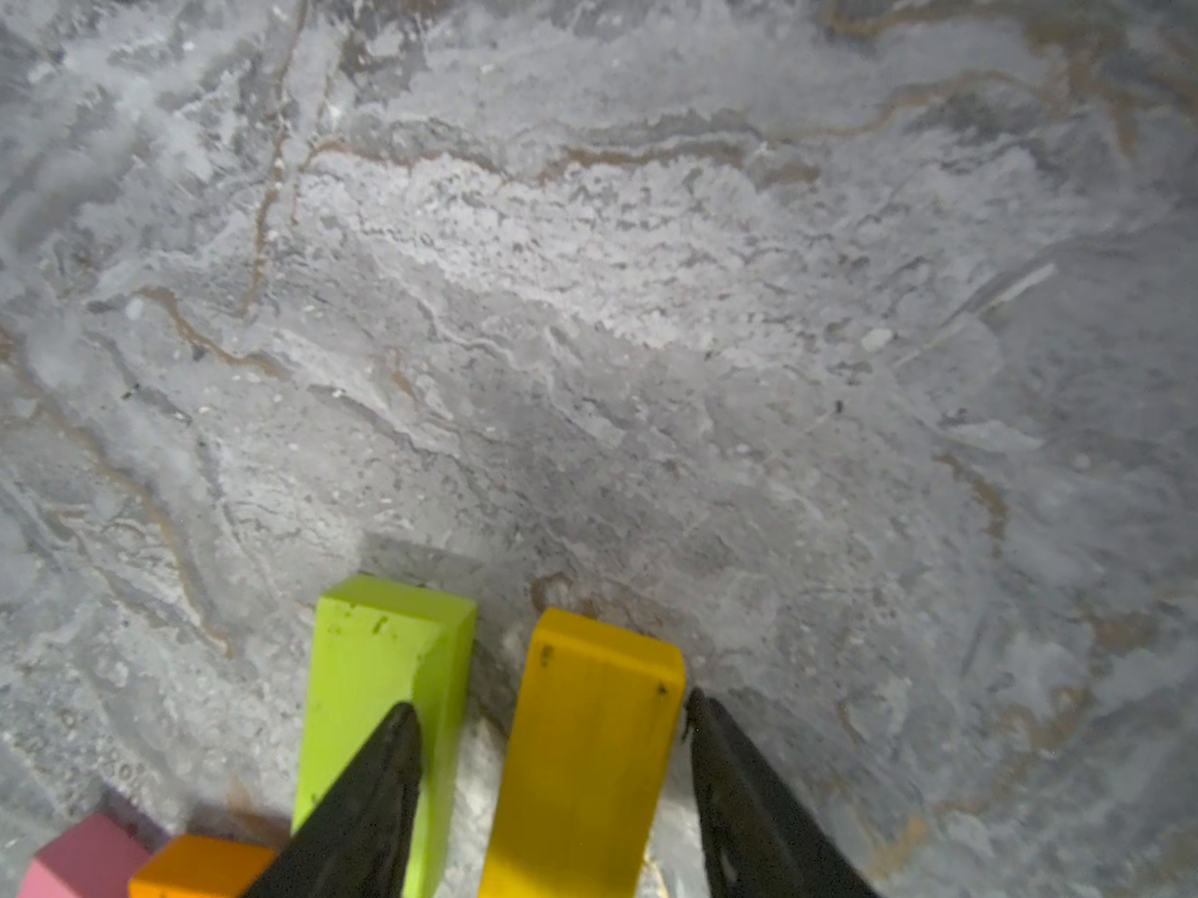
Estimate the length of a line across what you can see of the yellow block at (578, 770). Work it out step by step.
Physical span: about 2.7 cm
Opposite edges: (507, 754), (659, 788)
Span in pixels = sqrt((659 - 507)^2 + (788 - 754)^2) = 156 px
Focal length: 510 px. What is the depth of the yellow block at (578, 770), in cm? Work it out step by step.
Depth = focal length * physical span / span in pixels = 510 * 2.7 / 156 = 8.8 cm
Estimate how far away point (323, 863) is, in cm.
6.0
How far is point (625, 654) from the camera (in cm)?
8.8
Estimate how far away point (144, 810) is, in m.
0.120
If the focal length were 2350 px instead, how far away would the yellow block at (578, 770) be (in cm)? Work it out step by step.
Depth = focal length * physical span / span in pixels = 2350 * 2.7 / 156 = 40.7 cm
